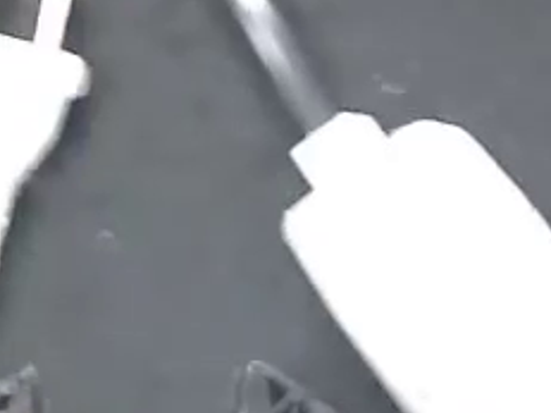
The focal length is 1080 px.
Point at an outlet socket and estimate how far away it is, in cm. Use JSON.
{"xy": [463, 297], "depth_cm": 15.3}
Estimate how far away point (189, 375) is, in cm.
17.7
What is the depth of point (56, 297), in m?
0.179
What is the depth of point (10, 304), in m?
0.179
